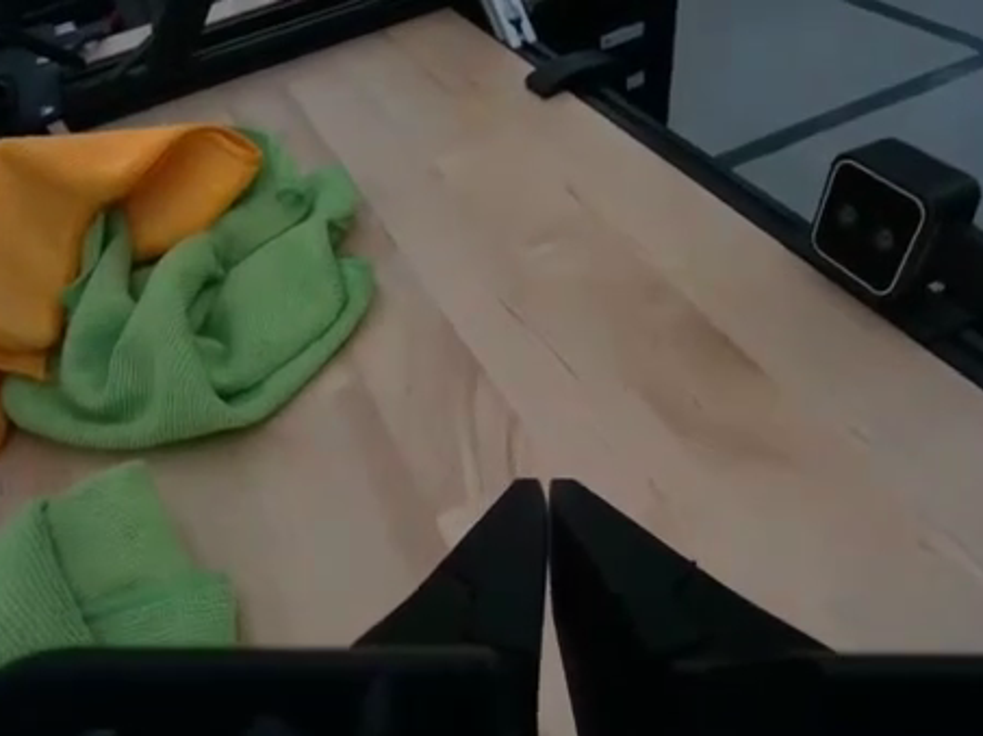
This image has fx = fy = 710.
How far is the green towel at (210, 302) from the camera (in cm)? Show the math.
Actual size: about 17.6 cm
Edge pixels: (10, 414), (349, 225)
Size in the image = sqrt((349 - 10)^2 + (414 - 225)^2) = 388 px
Depth = focal length * actual size / size in the image = 710 * 17.6 / 388 = 32.2 cm
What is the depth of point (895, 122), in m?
2.017
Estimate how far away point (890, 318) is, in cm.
27.9
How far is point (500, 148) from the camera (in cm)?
40.9
